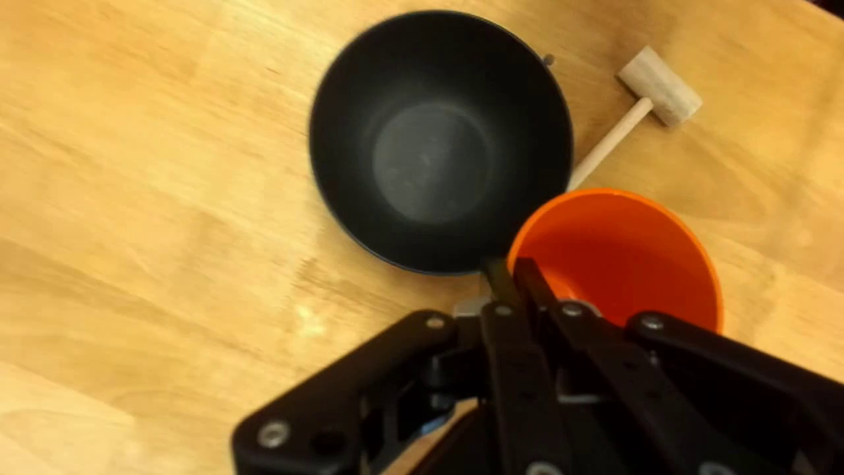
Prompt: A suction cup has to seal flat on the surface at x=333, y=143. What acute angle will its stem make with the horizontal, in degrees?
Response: 28

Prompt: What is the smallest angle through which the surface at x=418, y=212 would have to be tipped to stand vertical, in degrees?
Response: 87

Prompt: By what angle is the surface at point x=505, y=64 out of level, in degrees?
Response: 65

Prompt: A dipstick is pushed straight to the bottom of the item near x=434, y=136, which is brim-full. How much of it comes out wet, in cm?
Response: 6

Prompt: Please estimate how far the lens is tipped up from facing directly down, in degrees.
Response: 6

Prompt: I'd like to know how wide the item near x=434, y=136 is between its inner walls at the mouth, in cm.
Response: 16

